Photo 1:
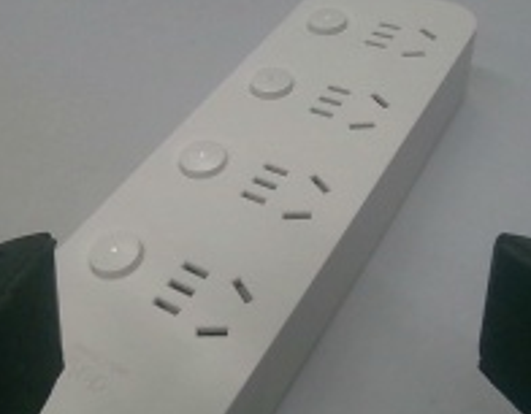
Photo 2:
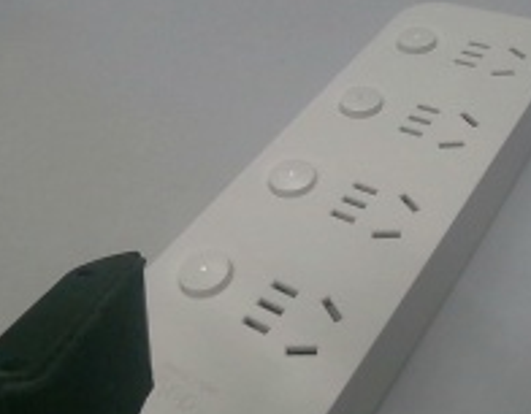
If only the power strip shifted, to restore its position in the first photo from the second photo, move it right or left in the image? Left.
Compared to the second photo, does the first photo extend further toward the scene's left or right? Right.
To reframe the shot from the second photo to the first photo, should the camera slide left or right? Right.
